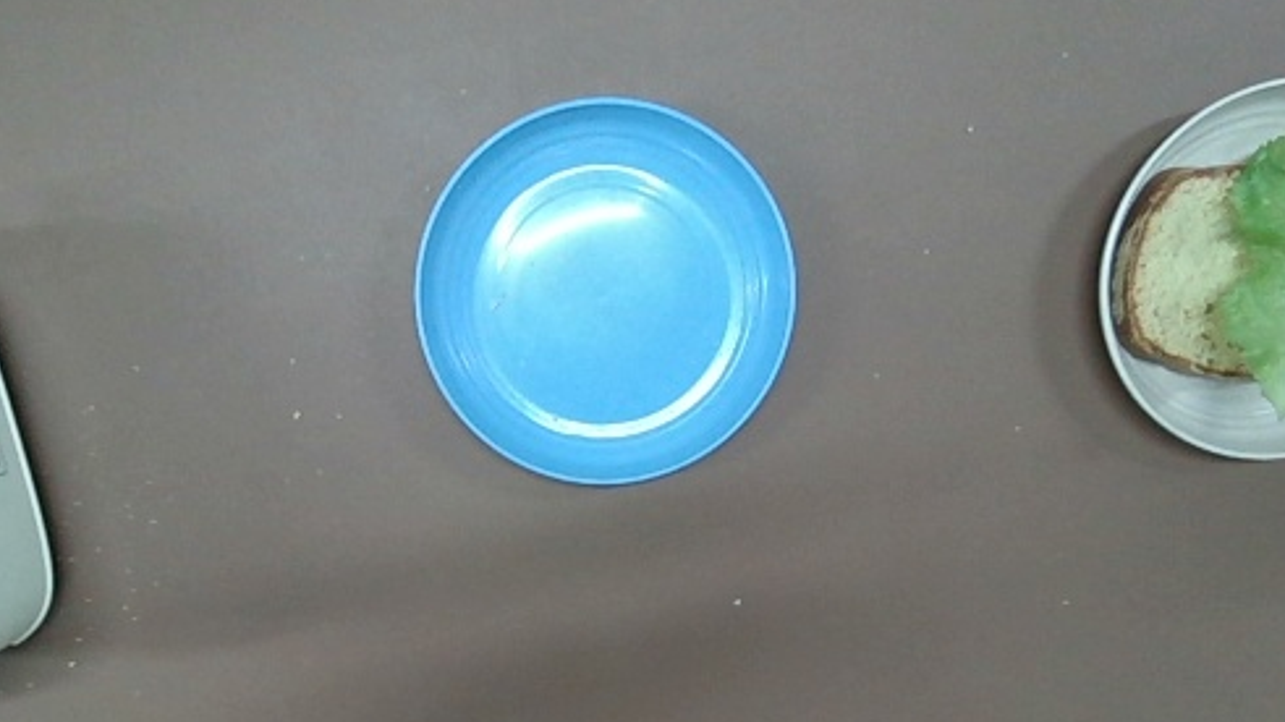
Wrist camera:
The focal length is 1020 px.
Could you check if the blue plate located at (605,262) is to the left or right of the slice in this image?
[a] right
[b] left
b
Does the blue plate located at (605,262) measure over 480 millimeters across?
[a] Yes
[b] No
b
